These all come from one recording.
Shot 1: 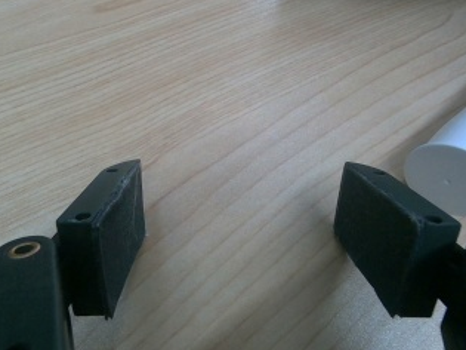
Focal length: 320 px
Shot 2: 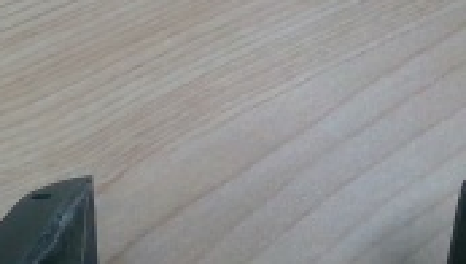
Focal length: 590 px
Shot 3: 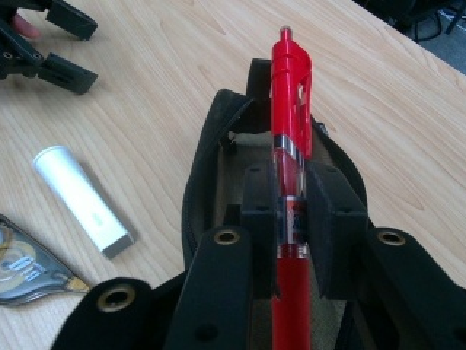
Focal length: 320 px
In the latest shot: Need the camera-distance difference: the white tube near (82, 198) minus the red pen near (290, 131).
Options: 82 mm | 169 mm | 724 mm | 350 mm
82 mm
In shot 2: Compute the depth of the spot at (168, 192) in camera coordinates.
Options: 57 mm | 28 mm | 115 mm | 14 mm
115 mm
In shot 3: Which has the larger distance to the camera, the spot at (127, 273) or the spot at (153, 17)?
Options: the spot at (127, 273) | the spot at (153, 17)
the spot at (153, 17)
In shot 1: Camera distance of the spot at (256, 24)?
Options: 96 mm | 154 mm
154 mm
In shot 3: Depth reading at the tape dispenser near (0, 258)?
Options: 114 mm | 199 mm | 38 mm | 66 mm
199 mm
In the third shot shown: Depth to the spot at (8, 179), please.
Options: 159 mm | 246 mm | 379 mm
246 mm
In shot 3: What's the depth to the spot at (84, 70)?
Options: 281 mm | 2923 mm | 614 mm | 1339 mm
281 mm
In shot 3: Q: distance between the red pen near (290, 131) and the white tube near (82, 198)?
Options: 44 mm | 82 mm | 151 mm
151 mm
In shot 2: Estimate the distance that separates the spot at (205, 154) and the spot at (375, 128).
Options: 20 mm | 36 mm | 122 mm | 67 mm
36 mm
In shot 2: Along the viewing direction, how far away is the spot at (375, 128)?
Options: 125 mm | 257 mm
125 mm
